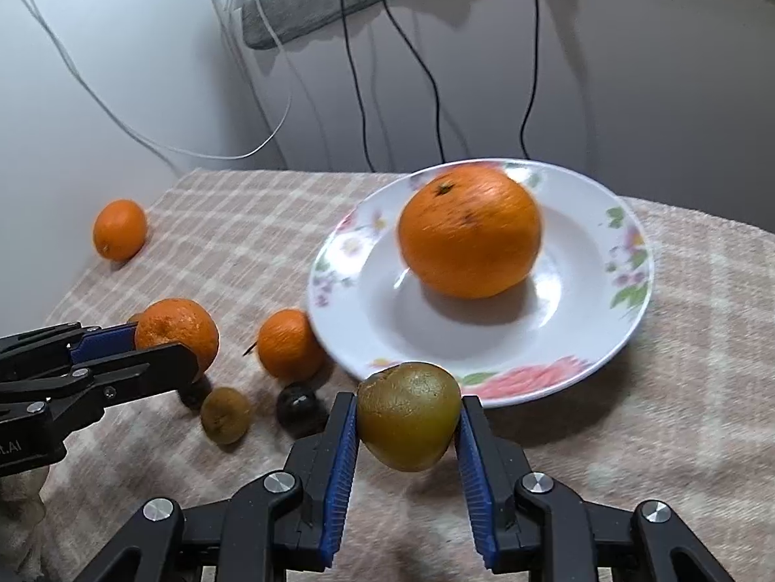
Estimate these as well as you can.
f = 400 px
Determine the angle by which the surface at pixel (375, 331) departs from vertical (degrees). 49 degrees
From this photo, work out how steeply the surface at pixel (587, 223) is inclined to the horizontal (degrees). 35 degrees
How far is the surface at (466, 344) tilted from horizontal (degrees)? 6 degrees
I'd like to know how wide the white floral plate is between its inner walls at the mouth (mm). 165 millimeters
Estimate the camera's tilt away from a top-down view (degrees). 47 degrees
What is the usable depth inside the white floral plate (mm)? 29 millimeters
